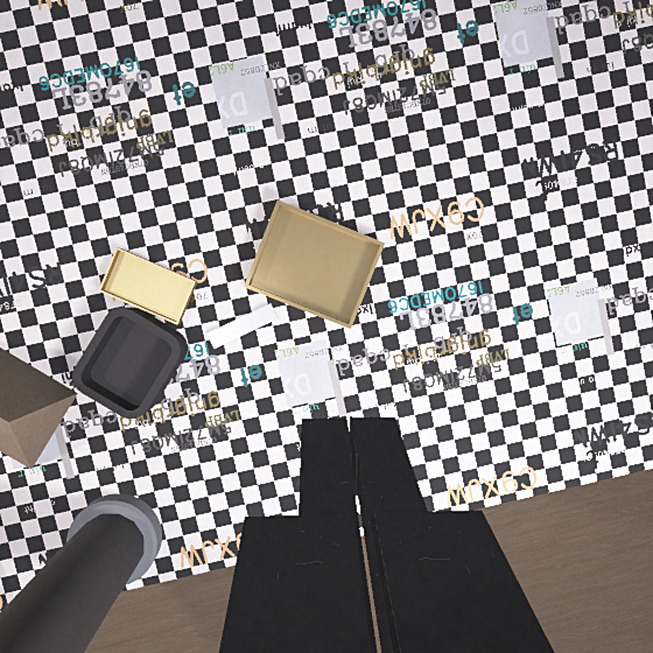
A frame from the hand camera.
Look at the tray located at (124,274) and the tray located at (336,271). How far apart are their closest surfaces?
~49 mm
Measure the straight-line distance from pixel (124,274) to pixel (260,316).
~142 mm
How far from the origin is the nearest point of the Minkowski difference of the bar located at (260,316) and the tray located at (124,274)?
~29 mm
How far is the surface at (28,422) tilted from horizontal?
~90°
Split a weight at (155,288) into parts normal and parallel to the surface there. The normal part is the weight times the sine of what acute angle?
~90°
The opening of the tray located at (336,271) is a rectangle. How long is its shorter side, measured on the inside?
~83 mm
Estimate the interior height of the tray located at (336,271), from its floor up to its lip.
~16 mm
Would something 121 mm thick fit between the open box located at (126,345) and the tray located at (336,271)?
No
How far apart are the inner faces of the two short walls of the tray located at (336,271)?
~105 mm
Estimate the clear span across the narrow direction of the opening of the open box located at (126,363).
~63 mm
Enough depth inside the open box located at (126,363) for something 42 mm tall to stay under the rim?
No
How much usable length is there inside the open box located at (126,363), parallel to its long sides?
~77 mm
